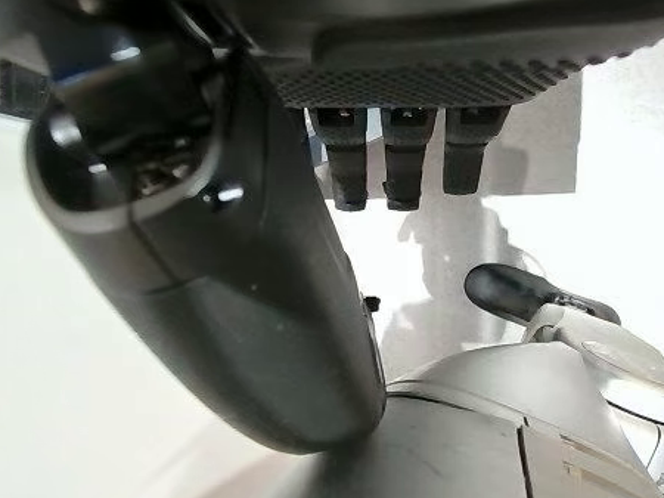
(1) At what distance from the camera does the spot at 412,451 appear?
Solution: 9.8 cm.
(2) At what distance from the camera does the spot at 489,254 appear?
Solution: 67.8 cm.
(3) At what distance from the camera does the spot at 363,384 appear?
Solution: 8.5 cm.
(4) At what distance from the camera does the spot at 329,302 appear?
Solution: 6.8 cm.
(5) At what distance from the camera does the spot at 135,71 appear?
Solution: 5.0 cm.
